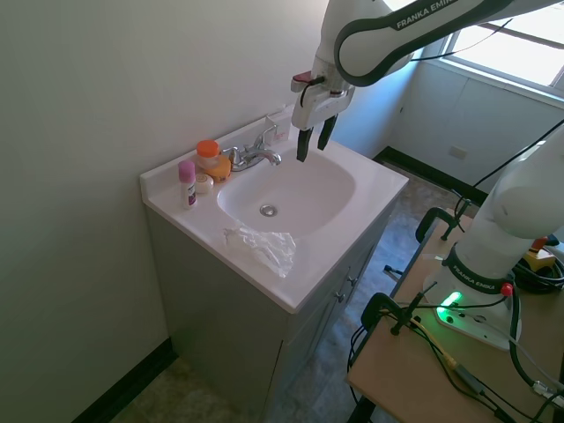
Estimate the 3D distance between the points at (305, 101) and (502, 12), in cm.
32.8
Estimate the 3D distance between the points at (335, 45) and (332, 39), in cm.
1.2
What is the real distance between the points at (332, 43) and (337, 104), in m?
0.146
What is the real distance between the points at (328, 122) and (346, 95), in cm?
7.1
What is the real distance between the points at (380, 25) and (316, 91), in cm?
18.2
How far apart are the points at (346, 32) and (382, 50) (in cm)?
6.9
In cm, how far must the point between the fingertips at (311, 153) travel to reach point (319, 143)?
4.2
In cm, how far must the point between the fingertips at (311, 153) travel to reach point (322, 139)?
4.7
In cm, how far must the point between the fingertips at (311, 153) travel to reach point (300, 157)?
4.9
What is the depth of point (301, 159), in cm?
79.5
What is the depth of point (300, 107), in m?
0.676
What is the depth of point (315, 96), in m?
0.662
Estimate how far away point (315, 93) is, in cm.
66.4
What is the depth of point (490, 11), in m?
0.457
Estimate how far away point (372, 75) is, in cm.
54.9
